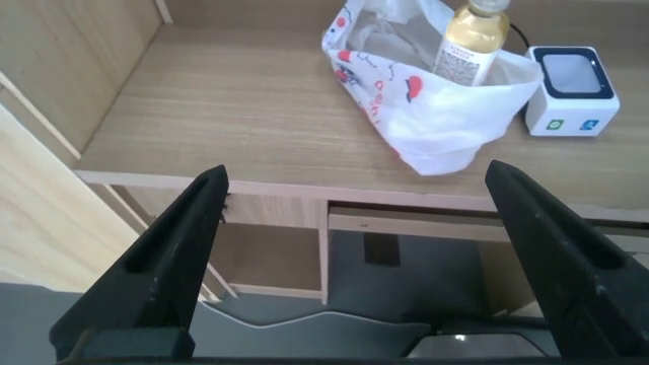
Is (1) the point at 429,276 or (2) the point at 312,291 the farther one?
(1) the point at 429,276

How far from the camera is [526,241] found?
106 mm

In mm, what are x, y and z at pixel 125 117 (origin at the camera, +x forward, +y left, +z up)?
(451, 271, 98)

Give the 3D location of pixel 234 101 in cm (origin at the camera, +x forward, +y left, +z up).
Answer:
(47.0, 12.7, 12.3)

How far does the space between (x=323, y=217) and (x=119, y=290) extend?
419mm

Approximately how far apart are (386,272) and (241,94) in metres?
0.777

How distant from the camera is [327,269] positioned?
73.1cm

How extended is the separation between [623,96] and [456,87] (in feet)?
1.200

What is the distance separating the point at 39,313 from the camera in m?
1.013

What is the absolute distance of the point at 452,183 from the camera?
1.313 ft

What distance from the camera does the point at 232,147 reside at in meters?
0.425

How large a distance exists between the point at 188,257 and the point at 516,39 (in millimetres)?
660

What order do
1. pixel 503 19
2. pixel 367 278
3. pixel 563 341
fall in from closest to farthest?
pixel 563 341 < pixel 503 19 < pixel 367 278

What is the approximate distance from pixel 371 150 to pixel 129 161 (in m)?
0.303

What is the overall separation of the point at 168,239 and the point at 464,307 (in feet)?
3.542

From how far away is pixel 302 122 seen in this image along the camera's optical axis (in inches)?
17.78

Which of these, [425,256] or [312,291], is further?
[425,256]

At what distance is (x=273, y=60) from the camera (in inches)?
20.61

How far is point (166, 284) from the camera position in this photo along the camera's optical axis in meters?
0.084

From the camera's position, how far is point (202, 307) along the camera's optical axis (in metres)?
1.006

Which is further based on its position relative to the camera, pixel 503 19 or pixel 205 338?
pixel 205 338

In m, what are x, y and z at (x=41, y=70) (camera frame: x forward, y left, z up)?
(0.357, 0.306, 0.128)

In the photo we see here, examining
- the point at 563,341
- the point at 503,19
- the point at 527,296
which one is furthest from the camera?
the point at 527,296
